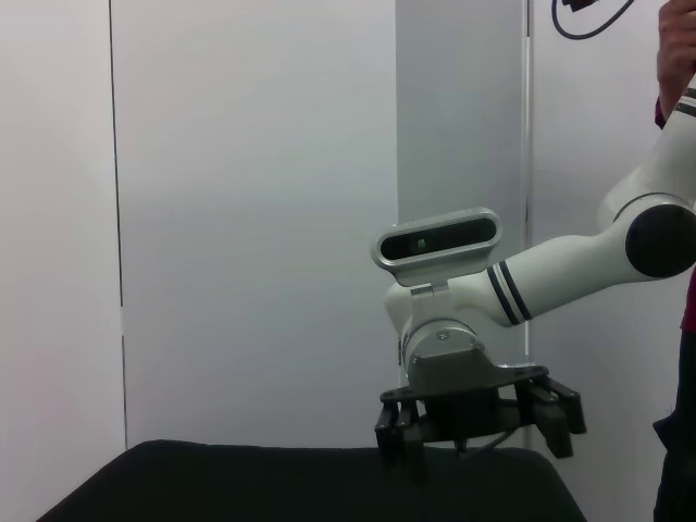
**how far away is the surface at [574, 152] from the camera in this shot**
134.0 cm

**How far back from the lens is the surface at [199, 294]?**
93.1 cm

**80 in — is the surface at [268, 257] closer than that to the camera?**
Yes

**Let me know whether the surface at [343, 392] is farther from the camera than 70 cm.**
Yes

